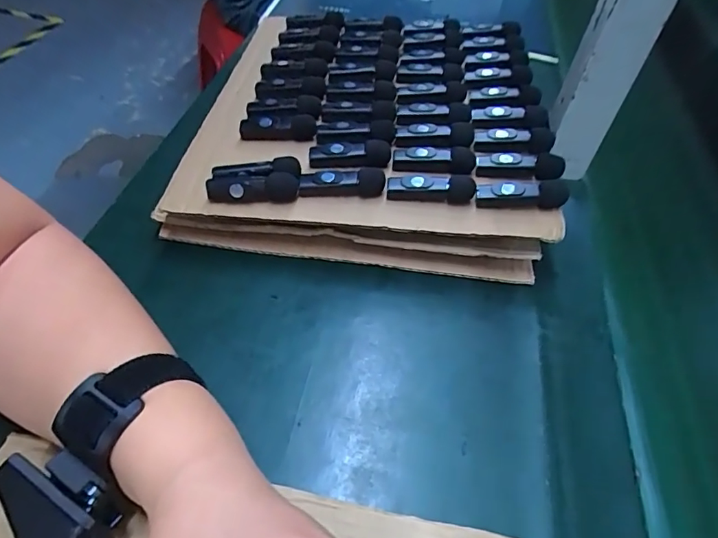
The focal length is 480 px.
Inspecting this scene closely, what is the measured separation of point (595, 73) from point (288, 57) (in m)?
0.285

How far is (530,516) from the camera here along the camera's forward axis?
254 mm

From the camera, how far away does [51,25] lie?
6.736ft

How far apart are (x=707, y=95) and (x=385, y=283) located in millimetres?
691

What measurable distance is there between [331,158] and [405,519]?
25.5 centimetres

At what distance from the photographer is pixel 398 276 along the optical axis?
1.205ft

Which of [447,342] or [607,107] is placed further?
[607,107]

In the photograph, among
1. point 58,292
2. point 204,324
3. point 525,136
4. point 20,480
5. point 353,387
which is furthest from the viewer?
point 525,136

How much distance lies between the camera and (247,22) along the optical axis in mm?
1082

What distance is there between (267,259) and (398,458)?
185mm

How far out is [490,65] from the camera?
461 mm

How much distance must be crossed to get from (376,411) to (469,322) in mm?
94

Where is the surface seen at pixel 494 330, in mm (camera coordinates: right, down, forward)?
(95, 43, 332)

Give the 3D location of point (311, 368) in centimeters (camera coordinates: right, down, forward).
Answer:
(-3.1, 6.6, 31.5)

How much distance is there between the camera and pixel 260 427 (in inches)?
11.37

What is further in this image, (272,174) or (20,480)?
(272,174)

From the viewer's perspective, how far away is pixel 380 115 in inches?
15.98

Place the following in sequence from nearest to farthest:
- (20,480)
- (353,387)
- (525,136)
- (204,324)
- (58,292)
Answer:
(20,480), (58,292), (353,387), (204,324), (525,136)

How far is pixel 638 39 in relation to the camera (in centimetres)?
33.2

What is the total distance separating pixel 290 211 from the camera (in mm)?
345

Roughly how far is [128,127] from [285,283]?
1.678m

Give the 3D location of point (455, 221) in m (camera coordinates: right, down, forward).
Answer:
(0.070, -0.034, 0.343)

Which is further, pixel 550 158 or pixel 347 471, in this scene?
pixel 550 158
